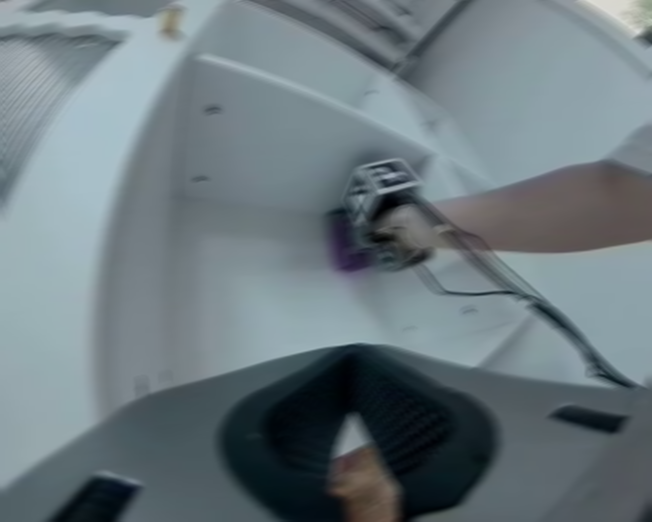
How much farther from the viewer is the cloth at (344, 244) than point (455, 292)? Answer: 11.7 cm.
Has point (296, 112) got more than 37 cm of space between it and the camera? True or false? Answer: False.
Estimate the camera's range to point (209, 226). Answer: 36.8 cm.
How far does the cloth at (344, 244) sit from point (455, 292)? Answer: 22.5 cm.
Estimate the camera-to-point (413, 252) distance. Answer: 32.1 cm.
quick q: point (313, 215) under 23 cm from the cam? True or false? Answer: False.
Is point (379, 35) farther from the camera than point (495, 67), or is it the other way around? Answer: Point (379, 35).
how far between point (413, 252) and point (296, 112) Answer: 24.9 cm.
